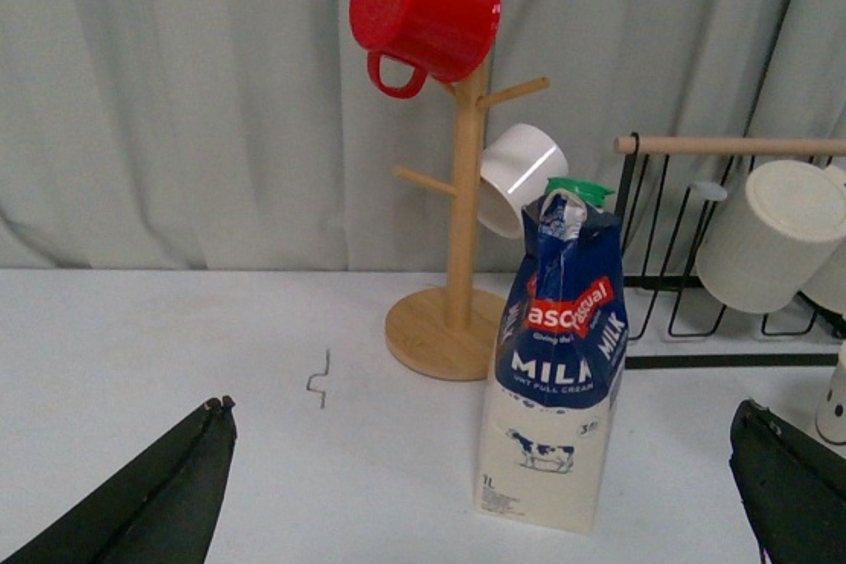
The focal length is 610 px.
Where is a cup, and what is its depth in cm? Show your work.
Location: (424, 11)
Edges: (350, 0), (488, 50)
Size in pixels = √((488 − 350)² + (50 − 0)²) = 147 px
Real size ≈ 9.0 cm
Distance from the camera = focal length × real size ÷ size in pixels = 610 × 9.0 ÷ 147 = 37.3 cm
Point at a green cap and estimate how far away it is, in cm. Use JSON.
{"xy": [593, 194], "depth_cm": 30.1}
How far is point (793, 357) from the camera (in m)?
0.512
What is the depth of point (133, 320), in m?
0.550
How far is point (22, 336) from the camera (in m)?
0.529
